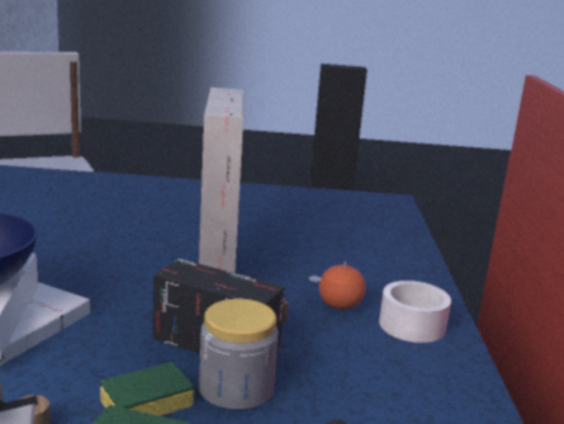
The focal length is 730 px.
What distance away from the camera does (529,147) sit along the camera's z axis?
1.475 metres

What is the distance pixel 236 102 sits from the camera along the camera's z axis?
1054 millimetres

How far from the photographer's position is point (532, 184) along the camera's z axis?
143.7 cm

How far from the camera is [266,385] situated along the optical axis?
0.823m

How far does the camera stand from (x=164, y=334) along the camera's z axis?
0.943 meters

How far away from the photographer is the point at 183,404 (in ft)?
2.664

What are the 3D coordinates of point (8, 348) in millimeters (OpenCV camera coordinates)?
(-330, 164, 878)

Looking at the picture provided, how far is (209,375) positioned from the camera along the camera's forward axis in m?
0.812

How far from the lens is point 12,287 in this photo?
90.4 centimetres

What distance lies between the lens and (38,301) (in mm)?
985
